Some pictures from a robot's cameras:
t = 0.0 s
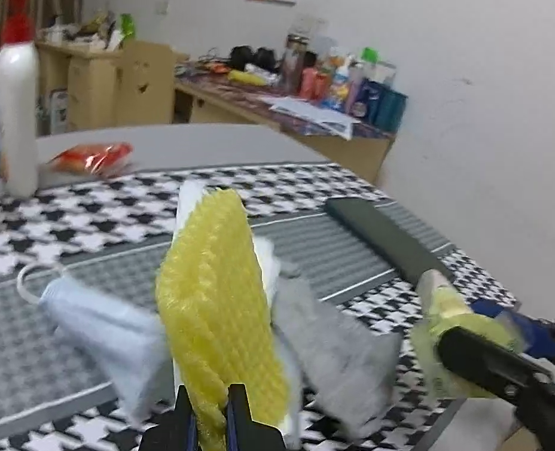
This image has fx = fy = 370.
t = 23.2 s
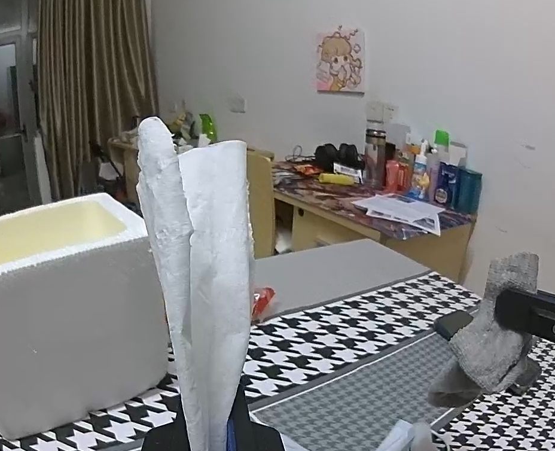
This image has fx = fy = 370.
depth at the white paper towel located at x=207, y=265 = 100 mm
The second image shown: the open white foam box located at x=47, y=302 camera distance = 218 mm
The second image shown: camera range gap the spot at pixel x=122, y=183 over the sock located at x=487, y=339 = 2762 mm
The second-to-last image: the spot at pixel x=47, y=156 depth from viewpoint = 368 mm
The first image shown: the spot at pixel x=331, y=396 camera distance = 178 mm
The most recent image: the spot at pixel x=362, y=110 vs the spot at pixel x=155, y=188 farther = the spot at pixel x=362, y=110
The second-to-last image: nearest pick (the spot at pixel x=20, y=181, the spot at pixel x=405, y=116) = the spot at pixel x=20, y=181
